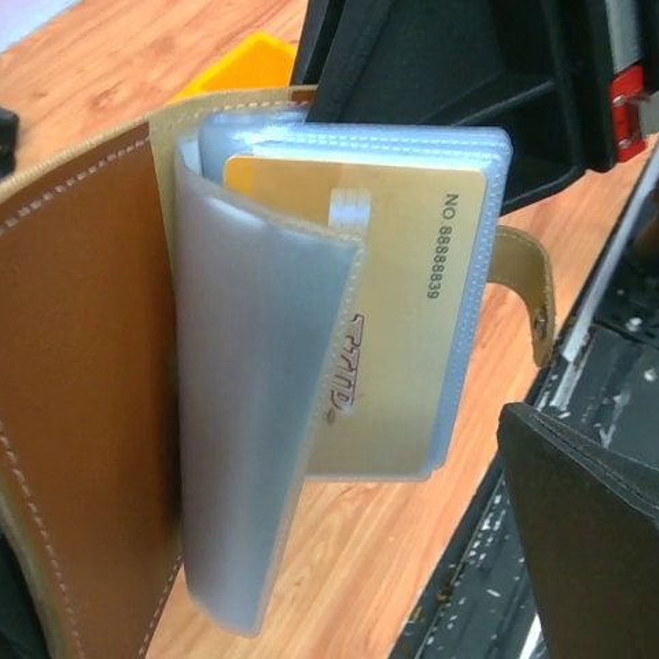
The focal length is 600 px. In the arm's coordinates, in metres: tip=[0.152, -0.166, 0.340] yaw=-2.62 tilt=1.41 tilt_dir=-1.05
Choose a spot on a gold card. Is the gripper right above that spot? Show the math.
Gold card: at (420, 205)
Going straight down, the gripper lands at: (324, 409)
Offset right in the picture ≈ 0.017 m
Offset up in the picture ≈ 0.024 m
Picture right, in the arm's axes = (cos(yaw), sin(yaw)) = (cos(-2.62), sin(-2.62)) = (-0.867, -0.498)
Picture up, in the arm's axes = (-sin(yaw), cos(yaw)) = (0.498, -0.867)
Move = offset right · picture right + offset up · picture up = 0.017 · (-0.867, -0.498) + 0.024 · (0.498, -0.867) = (-0.003, -0.029) m
Target = tip + move = (0.152, -0.166) + (-0.003, -0.029) = (0.149, -0.195) m
Distance to move = √((-0.003)² + (-0.029)²) = 0.029 m
Lined up (within 0.02 m)? 0.029 ≥ 0.02, so no
